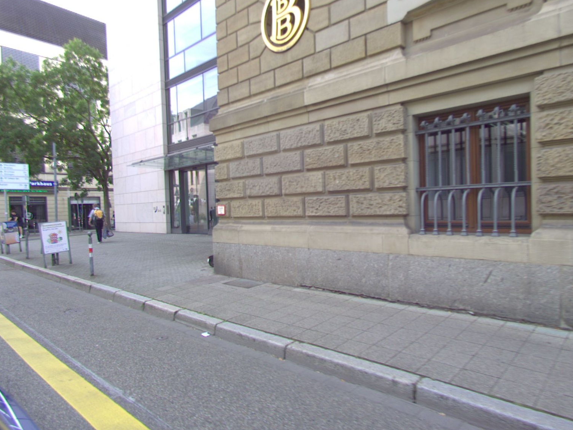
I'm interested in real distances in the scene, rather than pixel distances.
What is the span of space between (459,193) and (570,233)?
1.33m

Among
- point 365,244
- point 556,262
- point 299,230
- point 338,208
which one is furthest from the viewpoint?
point 299,230

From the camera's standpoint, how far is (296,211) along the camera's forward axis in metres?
6.62

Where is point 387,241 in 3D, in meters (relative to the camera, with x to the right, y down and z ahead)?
(1.44, 0.37, 5.29)

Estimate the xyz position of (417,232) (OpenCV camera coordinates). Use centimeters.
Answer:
(181, 23, 513)

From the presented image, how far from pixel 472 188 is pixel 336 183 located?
202 cm

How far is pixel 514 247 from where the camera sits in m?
4.17

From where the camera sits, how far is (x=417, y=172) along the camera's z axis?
203 inches

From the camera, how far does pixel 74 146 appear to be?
3154cm

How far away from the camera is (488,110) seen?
454 centimetres

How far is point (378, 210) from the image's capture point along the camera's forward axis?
5.48 m

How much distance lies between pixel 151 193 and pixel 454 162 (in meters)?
19.5

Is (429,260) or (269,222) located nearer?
(429,260)

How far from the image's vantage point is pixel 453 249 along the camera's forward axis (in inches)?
183

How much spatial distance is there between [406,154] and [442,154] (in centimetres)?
49

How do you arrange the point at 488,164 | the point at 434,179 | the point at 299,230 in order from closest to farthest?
the point at 488,164 < the point at 434,179 < the point at 299,230

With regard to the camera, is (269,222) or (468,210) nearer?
(468,210)

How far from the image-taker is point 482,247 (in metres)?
4.40

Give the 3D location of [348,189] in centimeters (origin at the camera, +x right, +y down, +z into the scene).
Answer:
(98, -38, 590)

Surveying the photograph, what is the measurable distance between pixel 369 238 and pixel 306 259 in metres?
1.30

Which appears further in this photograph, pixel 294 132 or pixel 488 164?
pixel 294 132

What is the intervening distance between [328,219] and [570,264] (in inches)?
130

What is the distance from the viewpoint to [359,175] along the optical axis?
565 centimetres
